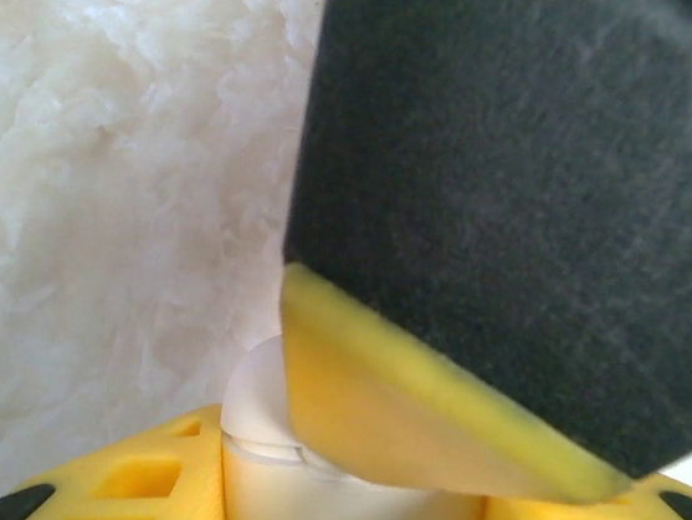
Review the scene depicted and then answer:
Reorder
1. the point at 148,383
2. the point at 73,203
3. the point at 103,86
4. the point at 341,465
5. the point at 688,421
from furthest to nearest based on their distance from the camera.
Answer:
the point at 103,86 > the point at 73,203 > the point at 148,383 > the point at 341,465 > the point at 688,421

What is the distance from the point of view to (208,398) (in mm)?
201

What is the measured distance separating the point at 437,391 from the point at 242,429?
43 mm

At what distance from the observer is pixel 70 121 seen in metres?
0.248

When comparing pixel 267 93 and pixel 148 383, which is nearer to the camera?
pixel 148 383

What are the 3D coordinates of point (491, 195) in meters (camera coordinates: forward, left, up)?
(0.038, -0.011, 0.005)

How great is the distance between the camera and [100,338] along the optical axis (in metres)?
0.208

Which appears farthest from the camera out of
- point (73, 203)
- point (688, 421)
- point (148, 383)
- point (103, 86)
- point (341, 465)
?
point (103, 86)

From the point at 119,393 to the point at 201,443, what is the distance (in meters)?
0.146

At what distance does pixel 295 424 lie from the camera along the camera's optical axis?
0.069 metres

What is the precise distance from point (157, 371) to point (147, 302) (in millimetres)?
31

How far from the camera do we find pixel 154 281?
0.219 m

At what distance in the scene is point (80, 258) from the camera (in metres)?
0.221

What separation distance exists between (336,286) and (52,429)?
0.201 metres

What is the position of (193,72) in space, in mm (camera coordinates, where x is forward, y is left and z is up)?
(263, 83, 101)

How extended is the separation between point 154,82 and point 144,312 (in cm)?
12.7

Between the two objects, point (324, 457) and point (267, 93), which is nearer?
point (324, 457)

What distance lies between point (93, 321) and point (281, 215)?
0.094 meters

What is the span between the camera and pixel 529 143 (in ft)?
0.121

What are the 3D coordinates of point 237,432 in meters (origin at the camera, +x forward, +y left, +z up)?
(0.076, 0.017, -0.027)

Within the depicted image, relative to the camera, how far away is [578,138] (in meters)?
0.036

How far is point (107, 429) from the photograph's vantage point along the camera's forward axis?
19.5cm

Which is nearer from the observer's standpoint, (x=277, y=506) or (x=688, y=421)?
(x=688, y=421)
